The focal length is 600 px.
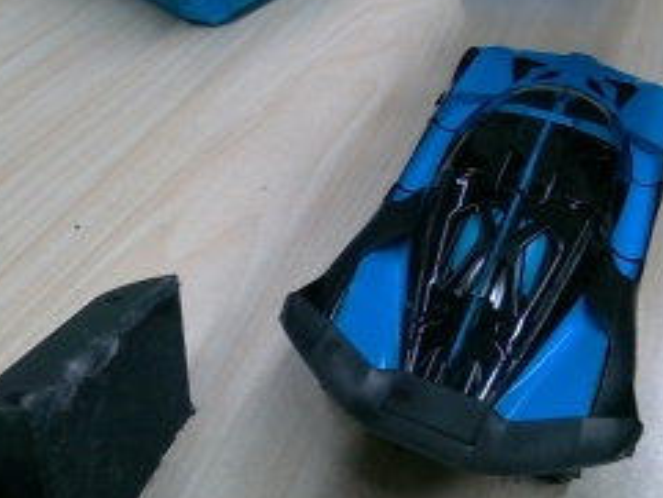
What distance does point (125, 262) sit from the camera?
0.17m

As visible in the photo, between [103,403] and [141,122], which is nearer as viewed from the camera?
[103,403]

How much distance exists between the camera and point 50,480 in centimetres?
6.4

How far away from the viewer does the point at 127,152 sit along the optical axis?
20.1 centimetres

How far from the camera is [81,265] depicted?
0.565 ft

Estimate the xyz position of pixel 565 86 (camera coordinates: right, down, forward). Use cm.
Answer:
(6.6, -4.5, 16.3)

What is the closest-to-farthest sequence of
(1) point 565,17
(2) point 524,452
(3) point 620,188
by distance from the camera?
(2) point 524,452, (3) point 620,188, (1) point 565,17

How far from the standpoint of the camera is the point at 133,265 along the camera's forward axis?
17.1 cm

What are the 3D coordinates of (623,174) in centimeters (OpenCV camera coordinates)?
(7.1, -1.8, 14.0)

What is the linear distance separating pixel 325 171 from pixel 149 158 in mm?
58

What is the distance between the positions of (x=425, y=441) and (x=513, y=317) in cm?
3.2

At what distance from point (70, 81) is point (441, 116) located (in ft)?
0.47

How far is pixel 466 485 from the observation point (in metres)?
0.12

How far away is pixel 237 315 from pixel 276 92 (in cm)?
9.3

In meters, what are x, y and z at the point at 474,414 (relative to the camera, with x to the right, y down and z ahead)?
(0.025, 0.029, 0.101)

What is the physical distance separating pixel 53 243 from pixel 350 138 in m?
0.09

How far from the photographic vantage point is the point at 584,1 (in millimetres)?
241

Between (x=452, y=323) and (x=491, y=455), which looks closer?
(x=491, y=455)

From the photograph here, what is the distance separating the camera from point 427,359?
0.11 m

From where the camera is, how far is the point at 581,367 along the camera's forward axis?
10.7cm

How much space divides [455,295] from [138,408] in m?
0.06

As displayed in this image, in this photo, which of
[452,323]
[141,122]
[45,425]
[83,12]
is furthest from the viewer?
[83,12]

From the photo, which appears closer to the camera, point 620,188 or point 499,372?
point 499,372
